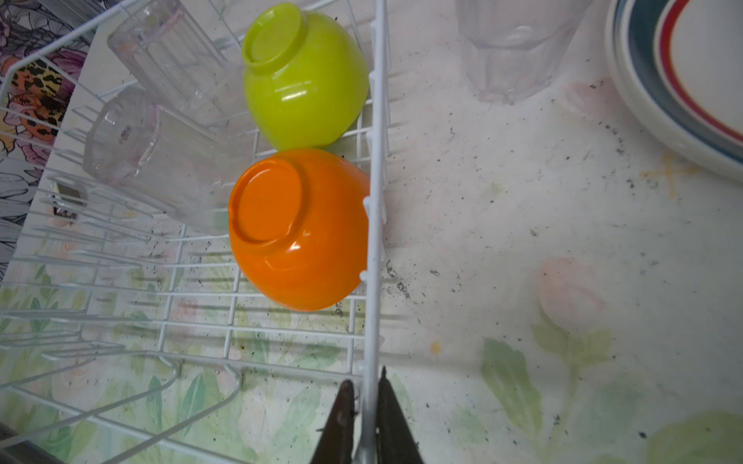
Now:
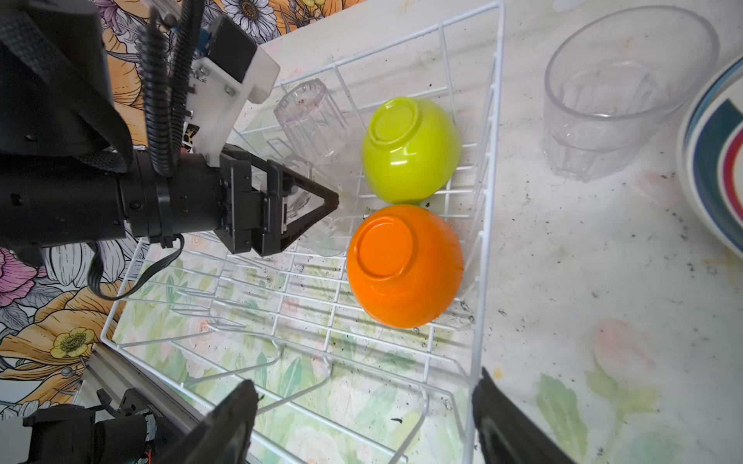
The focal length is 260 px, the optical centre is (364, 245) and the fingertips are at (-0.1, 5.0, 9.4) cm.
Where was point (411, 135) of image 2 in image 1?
[296, 49]
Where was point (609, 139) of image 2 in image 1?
[532, 29]
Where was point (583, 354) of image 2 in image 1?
[527, 306]
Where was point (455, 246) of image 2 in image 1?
[363, 191]
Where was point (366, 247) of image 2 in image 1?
[245, 206]
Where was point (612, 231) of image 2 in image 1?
[545, 157]
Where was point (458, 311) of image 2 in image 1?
[385, 279]
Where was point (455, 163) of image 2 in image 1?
[364, 94]
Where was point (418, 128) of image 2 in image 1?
[305, 39]
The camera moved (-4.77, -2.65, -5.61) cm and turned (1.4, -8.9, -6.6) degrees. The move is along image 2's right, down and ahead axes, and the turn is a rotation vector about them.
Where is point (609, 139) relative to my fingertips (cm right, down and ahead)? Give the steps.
Same point in image 1: (532, 29)
Lens distortion: small
Corrected for the turn = (532, 29) rotated by (-1.4, 8.9, 6.6) degrees = (619, 37)
Parallax in y = 37 - 139 = -102 px
Pixels from centre = 37 - 245 = -208 px
Depth = (focal length · move down - pixels from centre · move ahead) / parallax = (260 · (-2.65) - (-208) · (-5.61)) / (-102) = (-689 - 1166.88) / (-102) = -1855.88 / (-102) = 18.2 cm
Right of the camera ≈ 17.2 cm
Down from the camera ≈ -7.0 cm
From the fingertips = (right, down, depth) - fingertips = (17.2, -7.0, 18.2) - (-0.1, 5.0, 9.4) = (17.3, -12.0, 8.8) cm
Would closing now pinch that exact spot? no
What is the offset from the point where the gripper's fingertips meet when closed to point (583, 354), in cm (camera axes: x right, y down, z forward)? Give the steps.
Same point in image 1: (527, 306)
Lens distortion: small, but non-square pixels can throw off triangulation
Estimated depth ≈ 20.4 cm
Right of the camera ≈ 17.3 cm
Down from the camera ≈ 8.0 cm
From the fingertips = (right, down, depth) - fingertips = (17.3, 8.0, 20.4) - (-0.1, 5.0, 9.4) = (17.4, 3.0, 11.0) cm
Would closing now pinch that exact spot? no
